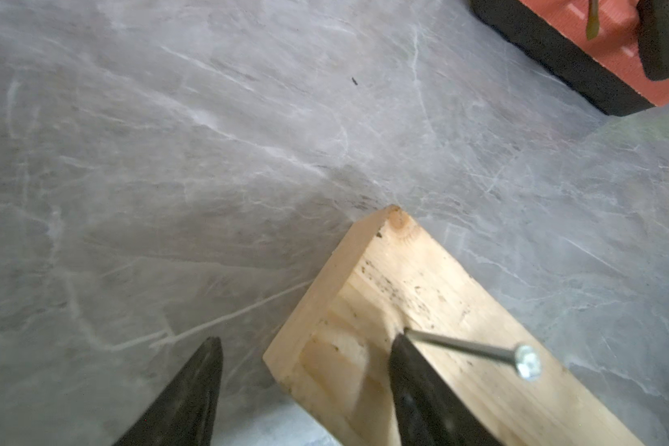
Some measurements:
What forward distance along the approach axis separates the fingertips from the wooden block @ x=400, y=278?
1.8 cm more.
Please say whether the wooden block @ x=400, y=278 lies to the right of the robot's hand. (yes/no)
Yes.
